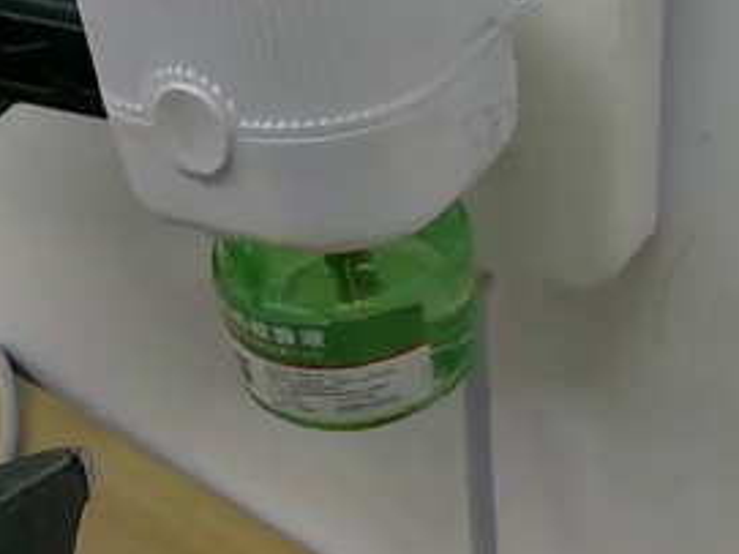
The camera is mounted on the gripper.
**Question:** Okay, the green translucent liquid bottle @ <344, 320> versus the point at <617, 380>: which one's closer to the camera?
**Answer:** green translucent liquid bottle @ <344, 320>

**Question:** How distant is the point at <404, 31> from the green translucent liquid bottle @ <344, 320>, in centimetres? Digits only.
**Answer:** 5.2

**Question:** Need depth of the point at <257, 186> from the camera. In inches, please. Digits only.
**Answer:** 5.8

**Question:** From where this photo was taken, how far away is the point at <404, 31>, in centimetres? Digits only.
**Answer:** 14.1

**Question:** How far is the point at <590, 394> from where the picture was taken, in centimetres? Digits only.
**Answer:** 28.3

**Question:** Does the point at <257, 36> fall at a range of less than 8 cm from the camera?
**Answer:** No

